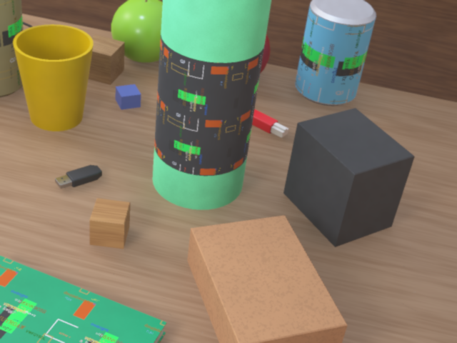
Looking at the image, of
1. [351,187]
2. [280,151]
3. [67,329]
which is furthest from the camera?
[280,151]

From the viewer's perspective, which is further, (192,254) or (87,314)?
(192,254)

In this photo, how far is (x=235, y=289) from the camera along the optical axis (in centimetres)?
54.5

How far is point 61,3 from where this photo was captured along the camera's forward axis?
3.926 ft

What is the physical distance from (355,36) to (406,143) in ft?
0.43

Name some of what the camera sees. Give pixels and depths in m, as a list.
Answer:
- can [334,50]: 0.797 m
- cube [109,223]: 0.603 m

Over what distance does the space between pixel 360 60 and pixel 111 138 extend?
0.959ft

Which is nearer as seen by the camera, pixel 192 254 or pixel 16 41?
pixel 192 254

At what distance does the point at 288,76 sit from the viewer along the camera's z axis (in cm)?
89.0

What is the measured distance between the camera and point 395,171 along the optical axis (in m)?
0.63

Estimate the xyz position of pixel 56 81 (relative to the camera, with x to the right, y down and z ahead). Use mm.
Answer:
(-167, -87, 700)

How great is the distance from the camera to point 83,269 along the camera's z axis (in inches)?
23.47

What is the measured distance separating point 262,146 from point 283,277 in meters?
0.23

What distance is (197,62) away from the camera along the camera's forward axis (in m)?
0.58

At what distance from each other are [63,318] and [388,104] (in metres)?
0.49

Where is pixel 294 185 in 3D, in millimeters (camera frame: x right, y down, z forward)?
(62, 13, 683)

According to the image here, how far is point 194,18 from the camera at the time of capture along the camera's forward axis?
559mm

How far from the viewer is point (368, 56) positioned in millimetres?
1133
